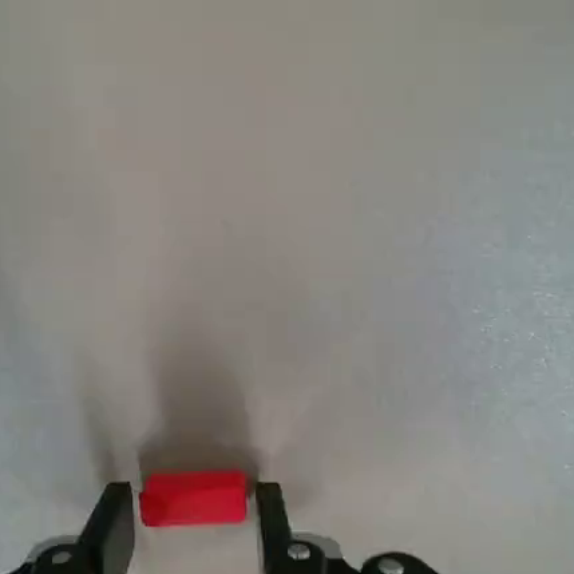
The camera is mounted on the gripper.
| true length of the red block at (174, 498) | 3.2 centimetres |
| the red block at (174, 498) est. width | 1.5 centimetres |
